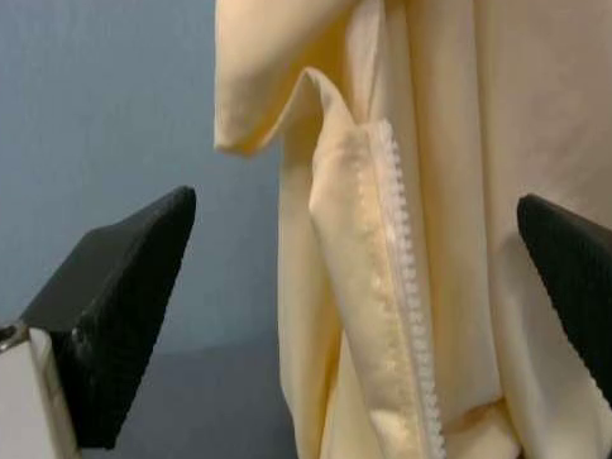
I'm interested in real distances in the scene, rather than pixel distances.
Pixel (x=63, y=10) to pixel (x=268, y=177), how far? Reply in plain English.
About 233 mm apart.
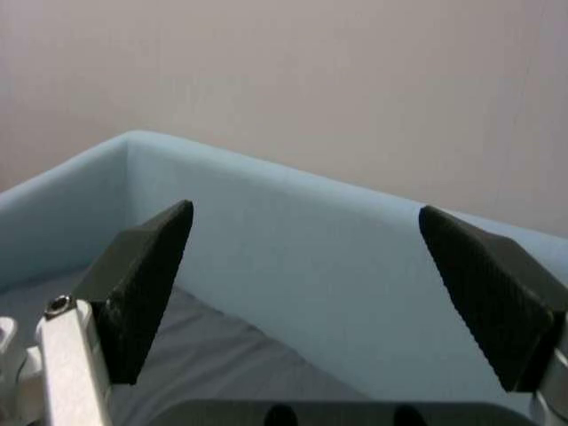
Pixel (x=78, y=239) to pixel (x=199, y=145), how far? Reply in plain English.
About 507 mm apart.
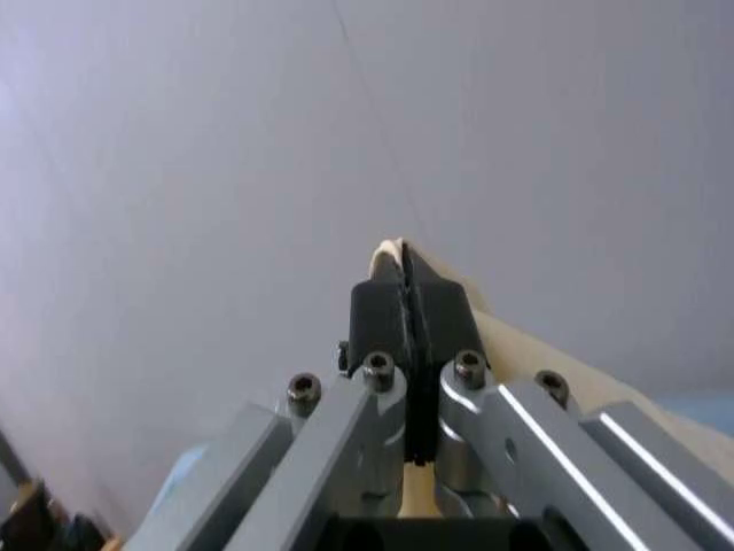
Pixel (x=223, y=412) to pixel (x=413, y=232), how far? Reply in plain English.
About 842 mm apart.
